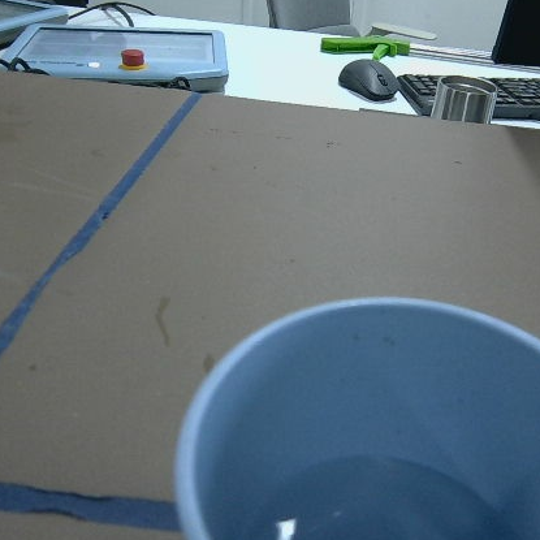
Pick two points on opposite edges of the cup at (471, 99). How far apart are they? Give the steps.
Physical size ≈ 5.6 cm
Endpoints: (436, 95), (495, 103)
Size in the image = √((495 − 436)² + (103 − 95)²) = 60 px
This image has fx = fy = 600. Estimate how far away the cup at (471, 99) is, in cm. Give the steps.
Distance = focal length × physical size ÷ size in the image = 600 × 5.6 ÷ 60 = 56.0 cm
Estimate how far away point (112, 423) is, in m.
0.230
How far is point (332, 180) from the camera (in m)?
0.422
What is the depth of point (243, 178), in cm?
41.1
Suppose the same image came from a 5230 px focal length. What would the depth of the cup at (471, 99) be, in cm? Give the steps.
Distance = focal length × physical size ÷ size in the image = 5230 × 5.6 ÷ 60 = 488.1 cm
